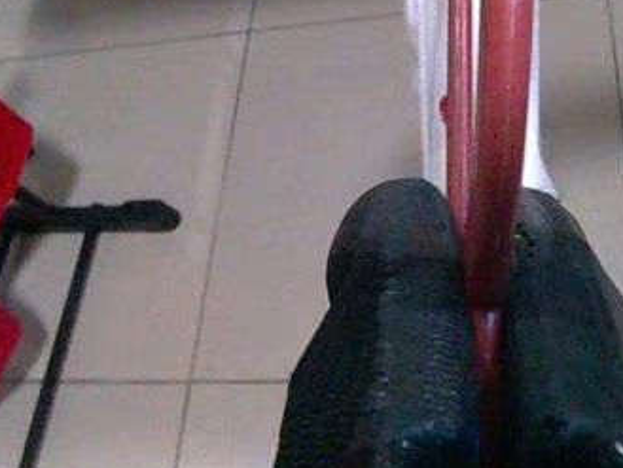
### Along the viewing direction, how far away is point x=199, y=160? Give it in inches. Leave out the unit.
42.7

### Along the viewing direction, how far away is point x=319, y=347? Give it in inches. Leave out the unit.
2.7

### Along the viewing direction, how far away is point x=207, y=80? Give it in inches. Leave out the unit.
44.6

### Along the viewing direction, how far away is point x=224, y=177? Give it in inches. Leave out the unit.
41.8

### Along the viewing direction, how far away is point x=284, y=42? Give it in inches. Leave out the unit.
43.9

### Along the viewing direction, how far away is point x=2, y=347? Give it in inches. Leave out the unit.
36.8

